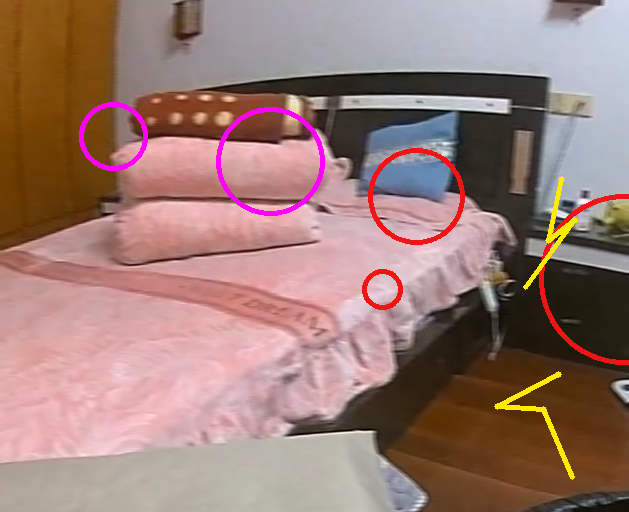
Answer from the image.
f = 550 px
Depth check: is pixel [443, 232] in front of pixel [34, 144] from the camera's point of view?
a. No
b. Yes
b

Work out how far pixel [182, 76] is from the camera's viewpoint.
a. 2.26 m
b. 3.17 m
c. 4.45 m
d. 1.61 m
b

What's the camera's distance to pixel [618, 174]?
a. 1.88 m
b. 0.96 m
a

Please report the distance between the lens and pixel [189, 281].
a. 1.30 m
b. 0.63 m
a

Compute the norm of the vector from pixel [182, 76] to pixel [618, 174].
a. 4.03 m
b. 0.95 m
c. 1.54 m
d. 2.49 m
d

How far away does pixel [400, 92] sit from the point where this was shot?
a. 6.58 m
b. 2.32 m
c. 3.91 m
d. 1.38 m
b

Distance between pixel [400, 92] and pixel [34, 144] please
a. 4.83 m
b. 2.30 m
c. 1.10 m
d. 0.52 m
b

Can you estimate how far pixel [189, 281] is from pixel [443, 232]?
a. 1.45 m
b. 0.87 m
b

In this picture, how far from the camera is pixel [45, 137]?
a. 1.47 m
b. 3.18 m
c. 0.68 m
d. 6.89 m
b

